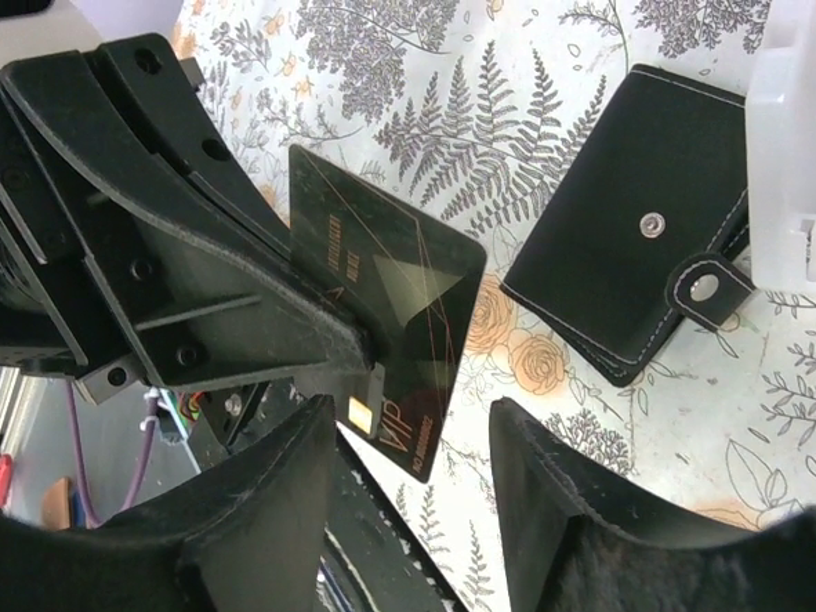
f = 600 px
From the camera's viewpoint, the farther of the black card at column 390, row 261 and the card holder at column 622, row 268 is the card holder.
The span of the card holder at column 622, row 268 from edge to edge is 0.085 m.
